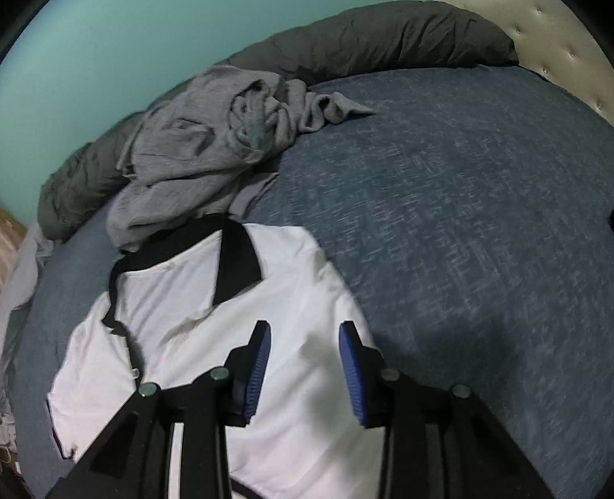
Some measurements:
Q: Need depth of the crumpled grey garment near x=210, y=153 from the camera.
[A] 15.0 cm [B] 8.0 cm [C] 28.1 cm [D] 52.6 cm
A: C
Q: Could you figure out which of point x=185, y=85 and point x=347, y=177 is farther away?
[A] point x=347, y=177 [B] point x=185, y=85
A: B
Q: Looking at this photo, what's the depth of point x=216, y=355?
[A] 37.7 cm [B] 17.2 cm [C] 82.3 cm
A: B
Q: Find the distance between point x=372, y=313 and the camera.
[A] 8.7 cm [B] 16.7 cm
A: B
